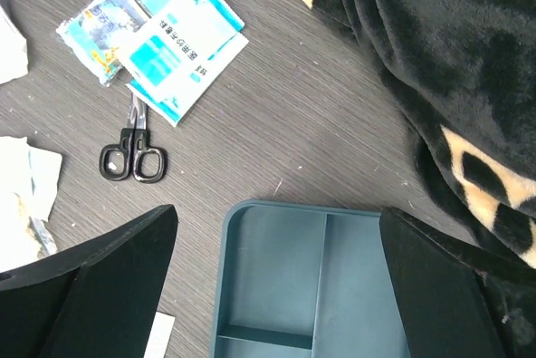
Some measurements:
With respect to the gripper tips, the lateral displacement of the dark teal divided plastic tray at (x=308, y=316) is 2.4 cm right.
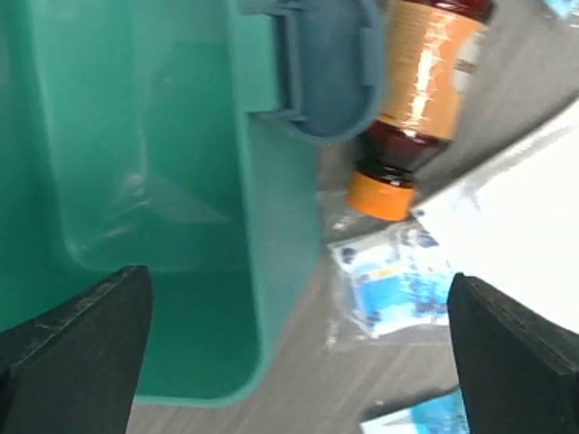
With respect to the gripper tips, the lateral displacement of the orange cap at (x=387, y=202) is 3.7 cm right.
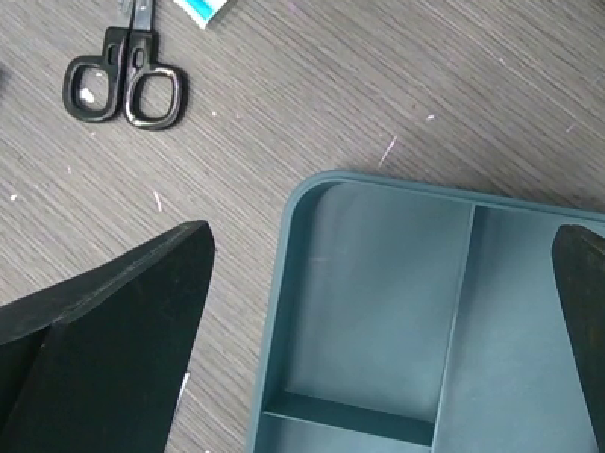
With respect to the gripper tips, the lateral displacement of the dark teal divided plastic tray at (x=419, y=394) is 1.6 cm right.
